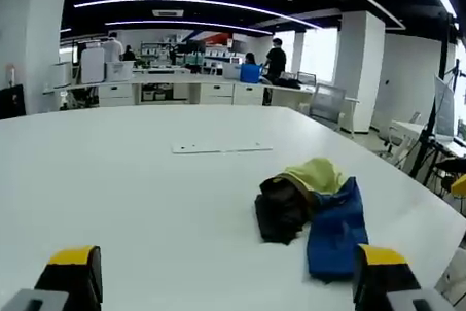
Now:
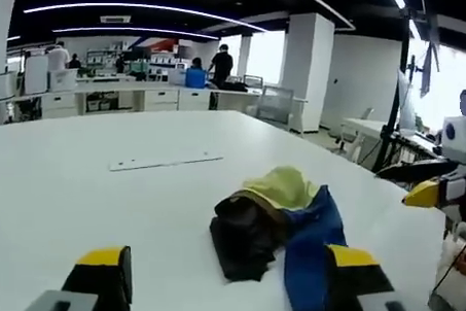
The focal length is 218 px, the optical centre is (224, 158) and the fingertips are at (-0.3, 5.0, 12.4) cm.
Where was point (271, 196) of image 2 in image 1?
[306, 180]
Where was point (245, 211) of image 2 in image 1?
[284, 189]
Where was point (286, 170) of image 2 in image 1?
[321, 161]
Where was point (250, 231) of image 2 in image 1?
[286, 205]
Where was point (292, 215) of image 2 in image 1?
[321, 197]
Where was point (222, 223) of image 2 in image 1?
[265, 197]
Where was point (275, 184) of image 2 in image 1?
[311, 172]
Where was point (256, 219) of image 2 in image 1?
[292, 196]
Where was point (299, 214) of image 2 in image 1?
[327, 197]
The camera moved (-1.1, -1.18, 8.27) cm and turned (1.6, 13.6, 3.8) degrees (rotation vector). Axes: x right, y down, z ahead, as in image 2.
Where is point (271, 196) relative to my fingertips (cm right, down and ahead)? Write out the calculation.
In image 1: (306, 180)
Lens distortion: too large to triangulate
Estimated depth ≈ 32.4 cm
Right of the camera ≈ 7.1 cm
Down from the camera ≈ 5.8 cm
Offset = (right, down, depth) − fingertips = (7.1, 5.8, 32.4) − (-0.3, 5.0, 12.4) = (7.4, 0.8, 20.0) cm
Between the fingers? no
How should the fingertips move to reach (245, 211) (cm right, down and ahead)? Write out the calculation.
In image 1: (284, 189)
Lens distortion: small
Corrected for the turn = (284, 189) rotated by (-1.6, -13.6, -3.8) degrees = (233, 192)
Shift in y = 192 − 211 = -19 px
Pixels from centre = 192 − 158 = 34 px
Depth = (focal length × move down − pixels from centre × move ahead) / shift = (218 × (-1.18) − 34 × 8.27) / (-19) = (-257.24 − 281.18) / (-19) = -538.42 / (-19) = 28.3 cm
Right of the camera ≈ 2.7 cm
Down from the camera ≈ 7.1 cm
Offset = (right, down, depth) − fingertips = (2.7, 7.1, 28.3) − (-0.3, 5.0, 12.4) = (3.0, 2.1, 15.9) cm
Between the fingers? no
